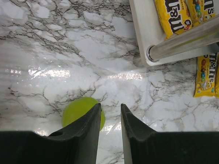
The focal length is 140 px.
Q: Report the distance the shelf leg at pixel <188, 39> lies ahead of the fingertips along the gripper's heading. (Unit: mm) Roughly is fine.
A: 75
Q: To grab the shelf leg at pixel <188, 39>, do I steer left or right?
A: right
